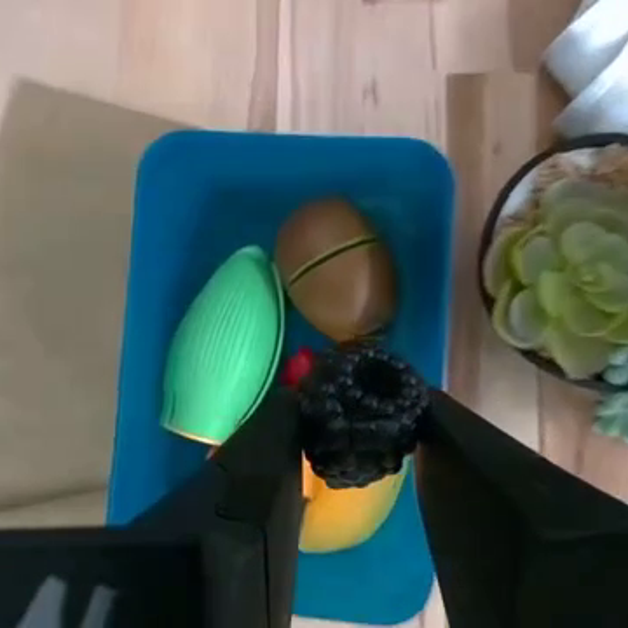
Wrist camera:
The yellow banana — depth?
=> ~23.8 centimeters
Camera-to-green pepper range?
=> ~24.3 centimeters
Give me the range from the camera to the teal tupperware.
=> ~25.6 centimeters
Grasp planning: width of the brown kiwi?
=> ~4.6 centimeters
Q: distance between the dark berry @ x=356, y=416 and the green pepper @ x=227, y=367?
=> ~15.5 centimeters
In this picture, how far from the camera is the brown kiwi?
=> ~23.6 centimeters
